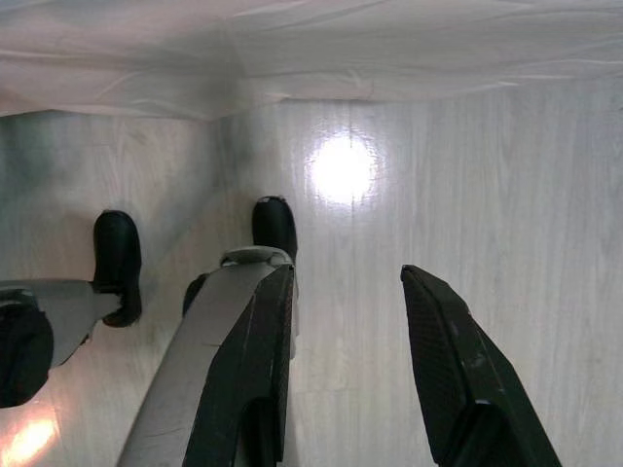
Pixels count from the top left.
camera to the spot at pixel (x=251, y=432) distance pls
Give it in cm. 7
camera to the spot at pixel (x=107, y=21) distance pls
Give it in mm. 267
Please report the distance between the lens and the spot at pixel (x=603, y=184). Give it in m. 0.63
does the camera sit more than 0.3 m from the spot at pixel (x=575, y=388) yes
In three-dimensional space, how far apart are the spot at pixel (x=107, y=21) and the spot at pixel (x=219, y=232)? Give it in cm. 38
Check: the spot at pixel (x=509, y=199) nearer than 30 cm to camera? no
